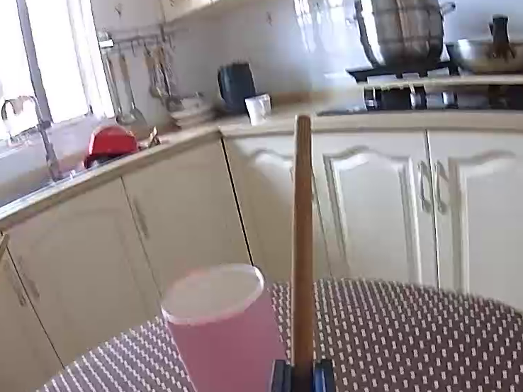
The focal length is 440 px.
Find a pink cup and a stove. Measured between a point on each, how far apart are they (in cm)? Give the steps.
Pink cup: pixel (222, 340), depth ≈ 29.7 cm
Stove: pixel (448, 96), depth ≈ 109.7 cm
Gap in the image plane ≈ 68.8 cm
Depth gap = 109.7 − 29.7 = 80.0 cm
Total distance = √(gap in the image plane² + depth gap²) = √(68.8² + 80.0²) = 105.5 cm
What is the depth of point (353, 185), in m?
1.302
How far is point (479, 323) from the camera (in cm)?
39.2
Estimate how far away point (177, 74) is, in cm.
198.1
